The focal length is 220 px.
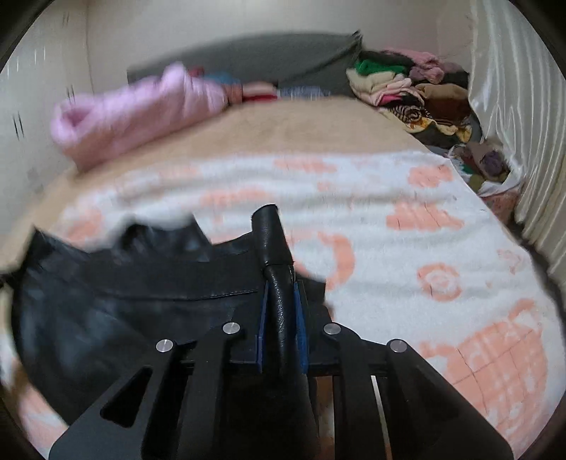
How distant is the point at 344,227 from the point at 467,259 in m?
0.187

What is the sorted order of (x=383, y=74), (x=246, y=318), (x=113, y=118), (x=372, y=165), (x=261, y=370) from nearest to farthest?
(x=261, y=370) → (x=246, y=318) → (x=372, y=165) → (x=113, y=118) → (x=383, y=74)

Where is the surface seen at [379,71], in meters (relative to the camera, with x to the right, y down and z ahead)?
(0.638, -1.053, 1.015)

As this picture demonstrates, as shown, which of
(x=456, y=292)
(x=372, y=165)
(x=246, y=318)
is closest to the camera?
(x=246, y=318)

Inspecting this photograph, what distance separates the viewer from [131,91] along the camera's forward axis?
624 millimetres

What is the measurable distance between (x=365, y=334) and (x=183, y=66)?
2131mm

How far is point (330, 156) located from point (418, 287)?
14.41 inches

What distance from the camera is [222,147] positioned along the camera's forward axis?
0.583m

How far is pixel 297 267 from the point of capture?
0.239 m

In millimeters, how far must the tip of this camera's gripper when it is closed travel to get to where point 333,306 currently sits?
95

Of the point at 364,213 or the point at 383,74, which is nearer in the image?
the point at 364,213

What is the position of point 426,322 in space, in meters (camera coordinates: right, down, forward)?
(0.146, 0.090, 0.168)

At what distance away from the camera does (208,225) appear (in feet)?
1.002

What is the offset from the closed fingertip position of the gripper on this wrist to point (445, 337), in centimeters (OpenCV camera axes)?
(16.1, 6.8, 2.1)

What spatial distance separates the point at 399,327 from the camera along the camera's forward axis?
0.562 feet

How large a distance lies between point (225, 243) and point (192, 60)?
1953mm

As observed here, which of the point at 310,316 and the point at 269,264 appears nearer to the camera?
the point at 310,316

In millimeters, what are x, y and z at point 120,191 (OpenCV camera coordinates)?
(-364, -92, 385)

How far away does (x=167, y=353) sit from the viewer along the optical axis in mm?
61

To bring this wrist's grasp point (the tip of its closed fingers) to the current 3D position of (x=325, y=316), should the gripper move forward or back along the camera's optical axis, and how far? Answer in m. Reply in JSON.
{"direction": "back", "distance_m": 0.041}

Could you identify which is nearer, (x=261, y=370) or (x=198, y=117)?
(x=261, y=370)

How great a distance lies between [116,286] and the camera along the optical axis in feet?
0.632

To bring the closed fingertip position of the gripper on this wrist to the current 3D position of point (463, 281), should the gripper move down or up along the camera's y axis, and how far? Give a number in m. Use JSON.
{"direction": "down", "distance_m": 0.024}

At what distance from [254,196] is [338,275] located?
19.0 cm

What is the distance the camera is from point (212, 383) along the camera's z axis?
0.050 meters

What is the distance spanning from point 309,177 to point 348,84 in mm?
1568

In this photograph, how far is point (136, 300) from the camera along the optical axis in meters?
0.181
